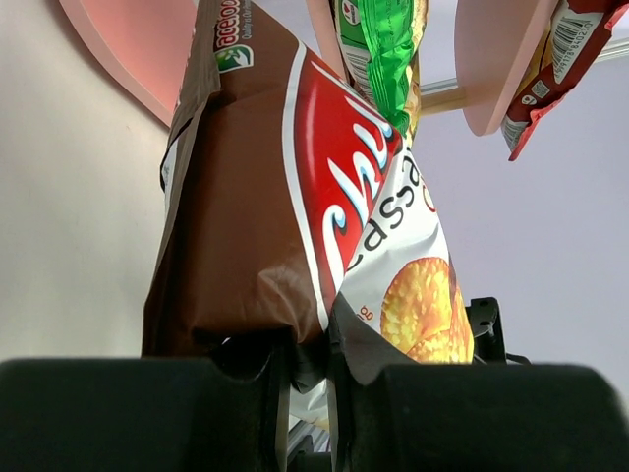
(1) Now find how far the brown chips bag at <246, 226> is from point <498, 300>. Use centimeters.
Solution: approx 90.1cm
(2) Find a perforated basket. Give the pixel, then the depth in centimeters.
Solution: The camera can't see the perforated basket from here.
(3) hey which is further back, point <609, 249> or point <352, 325>
Solution: The more distant is point <609, 249>.
